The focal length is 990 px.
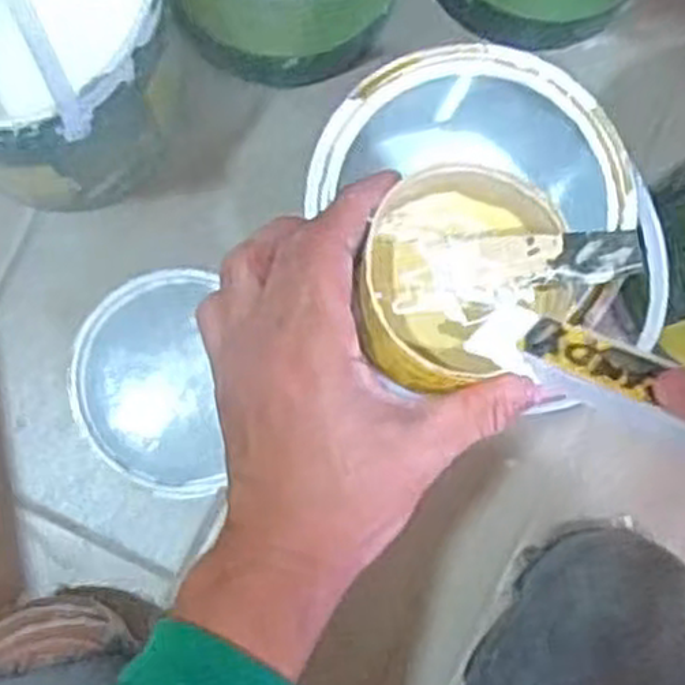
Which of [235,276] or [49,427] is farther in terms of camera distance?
[49,427]

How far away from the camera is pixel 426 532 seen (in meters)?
0.685

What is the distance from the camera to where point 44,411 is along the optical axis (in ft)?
2.229

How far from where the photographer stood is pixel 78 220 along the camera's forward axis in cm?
70.5

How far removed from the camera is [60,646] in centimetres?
55.4

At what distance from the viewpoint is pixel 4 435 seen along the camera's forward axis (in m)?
0.686

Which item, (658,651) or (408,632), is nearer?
(658,651)

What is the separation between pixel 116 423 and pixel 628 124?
408mm

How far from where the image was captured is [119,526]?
67.2 cm

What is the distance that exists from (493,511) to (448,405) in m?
0.333

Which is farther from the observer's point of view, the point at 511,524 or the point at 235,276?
the point at 511,524

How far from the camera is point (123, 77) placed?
0.516m

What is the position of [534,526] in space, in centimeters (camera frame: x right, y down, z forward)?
(13.6, 13.1, 69.8)

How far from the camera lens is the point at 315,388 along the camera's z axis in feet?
1.177

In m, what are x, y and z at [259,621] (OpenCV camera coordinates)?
(-0.030, 0.102, 0.351)

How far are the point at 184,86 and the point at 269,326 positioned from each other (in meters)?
0.367

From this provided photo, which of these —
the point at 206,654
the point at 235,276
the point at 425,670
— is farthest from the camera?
the point at 425,670

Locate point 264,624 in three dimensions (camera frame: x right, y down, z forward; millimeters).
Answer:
(-29, 103, 350)

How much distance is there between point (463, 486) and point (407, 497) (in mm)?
319

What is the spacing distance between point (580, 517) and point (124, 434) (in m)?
0.327

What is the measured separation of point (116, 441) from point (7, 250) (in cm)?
15.2

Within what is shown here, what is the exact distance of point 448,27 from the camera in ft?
2.417

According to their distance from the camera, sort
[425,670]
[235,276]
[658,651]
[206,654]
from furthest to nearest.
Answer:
[425,670]
[658,651]
[235,276]
[206,654]
